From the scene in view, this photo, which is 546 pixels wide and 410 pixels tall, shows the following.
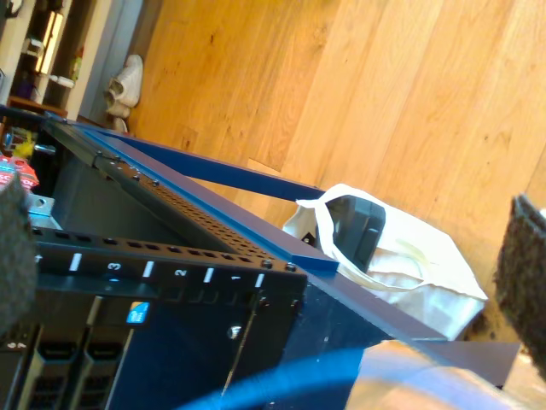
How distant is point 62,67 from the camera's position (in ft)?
7.334

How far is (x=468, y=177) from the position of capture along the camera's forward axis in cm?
108.6

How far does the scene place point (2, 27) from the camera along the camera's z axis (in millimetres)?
1955

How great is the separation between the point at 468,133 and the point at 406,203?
20.0cm

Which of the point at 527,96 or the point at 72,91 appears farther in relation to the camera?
the point at 72,91

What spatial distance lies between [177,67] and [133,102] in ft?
0.979

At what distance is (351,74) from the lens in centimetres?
138.3

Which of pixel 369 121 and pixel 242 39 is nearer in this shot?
pixel 369 121

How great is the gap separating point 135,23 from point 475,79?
1767 mm

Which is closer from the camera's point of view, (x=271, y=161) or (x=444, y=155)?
(x=444, y=155)

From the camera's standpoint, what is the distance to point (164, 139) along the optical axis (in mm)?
2062

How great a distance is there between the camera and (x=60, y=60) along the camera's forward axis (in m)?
2.221

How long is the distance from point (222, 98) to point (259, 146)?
311 mm

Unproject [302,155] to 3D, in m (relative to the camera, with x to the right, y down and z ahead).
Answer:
(0.065, -0.136, 1.459)

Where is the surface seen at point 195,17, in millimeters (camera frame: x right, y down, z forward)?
(-329, -731, 2060)

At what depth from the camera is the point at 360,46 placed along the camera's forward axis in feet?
4.522

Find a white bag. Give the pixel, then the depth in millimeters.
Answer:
(401, 273), 926 millimeters

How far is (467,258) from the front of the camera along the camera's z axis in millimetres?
1049
